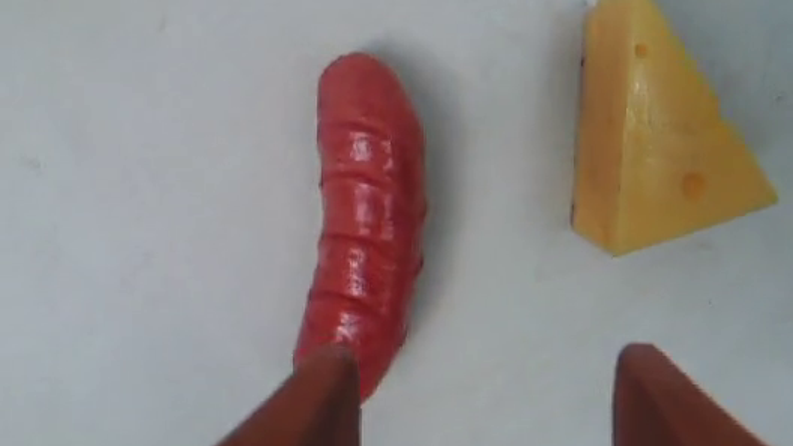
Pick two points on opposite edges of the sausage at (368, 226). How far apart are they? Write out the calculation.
Physical size ≈ 2.4 cm
Edges: (324, 222), (421, 231)
Apparent size = √((421 − 324)² + (231 − 222)²) = 97 px
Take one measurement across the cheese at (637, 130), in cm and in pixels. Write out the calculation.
Physical size ≈ 4.5 cm
Edges: (576, 169), (708, 86)
Apparent size = √((708 − 576)² + (169 − 86)²) = 156 px
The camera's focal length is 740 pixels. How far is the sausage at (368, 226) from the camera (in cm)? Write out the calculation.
Depth = focal length × physical size / apparent size = 740 × 2.4 / 97 = 18.3 cm
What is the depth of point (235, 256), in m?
0.204
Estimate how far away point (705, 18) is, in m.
0.228
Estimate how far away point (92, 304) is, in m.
0.198
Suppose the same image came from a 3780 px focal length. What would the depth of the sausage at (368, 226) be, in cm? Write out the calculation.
Depth = focal length × physical size / apparent size = 3780 × 2.4 / 97 = 93.5 cm
